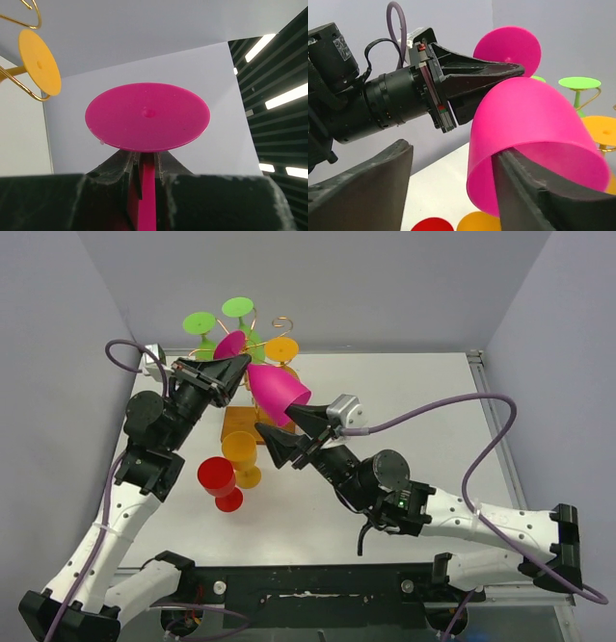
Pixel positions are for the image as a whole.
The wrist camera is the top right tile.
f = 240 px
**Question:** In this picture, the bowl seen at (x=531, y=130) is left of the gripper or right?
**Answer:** right

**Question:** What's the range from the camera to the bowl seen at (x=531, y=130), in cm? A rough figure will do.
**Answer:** approx. 13 centimetres

